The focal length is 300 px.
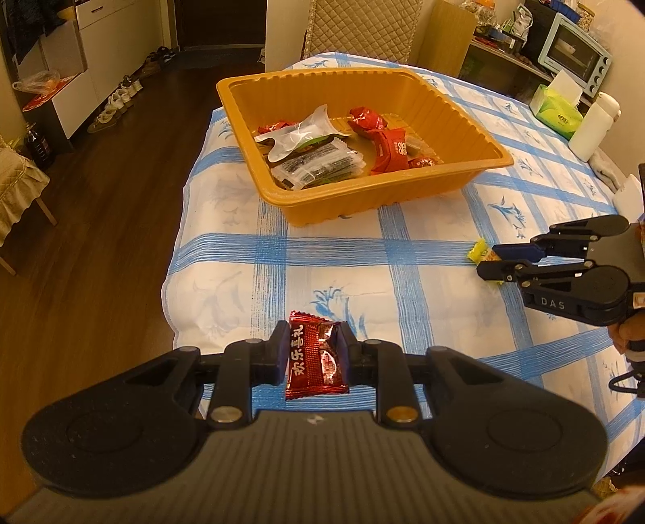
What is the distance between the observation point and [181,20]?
6.797ft

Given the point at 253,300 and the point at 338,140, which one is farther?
the point at 338,140

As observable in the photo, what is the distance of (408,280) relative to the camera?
243 millimetres

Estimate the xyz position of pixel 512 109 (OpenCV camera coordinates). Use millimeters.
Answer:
(459, -338, 527)

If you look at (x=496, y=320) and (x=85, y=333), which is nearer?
(x=496, y=320)

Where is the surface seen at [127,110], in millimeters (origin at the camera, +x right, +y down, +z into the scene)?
(-1323, -1023, 1643)

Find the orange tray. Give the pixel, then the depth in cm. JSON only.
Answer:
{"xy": [475, 134], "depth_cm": 29.3}

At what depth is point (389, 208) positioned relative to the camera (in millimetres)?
286

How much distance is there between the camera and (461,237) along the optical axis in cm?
27.8

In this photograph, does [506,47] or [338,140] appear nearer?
[338,140]

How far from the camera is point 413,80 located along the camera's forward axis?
351 mm

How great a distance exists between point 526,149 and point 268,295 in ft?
1.69

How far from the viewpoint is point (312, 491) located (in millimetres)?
39

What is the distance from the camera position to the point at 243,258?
0.24 m

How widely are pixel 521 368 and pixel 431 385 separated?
198mm

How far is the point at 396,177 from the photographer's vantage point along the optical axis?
0.704 ft

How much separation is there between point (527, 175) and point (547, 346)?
0.28 m

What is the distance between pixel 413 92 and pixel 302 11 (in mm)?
1071

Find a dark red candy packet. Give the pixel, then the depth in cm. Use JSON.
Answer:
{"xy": [316, 360], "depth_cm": 13.8}
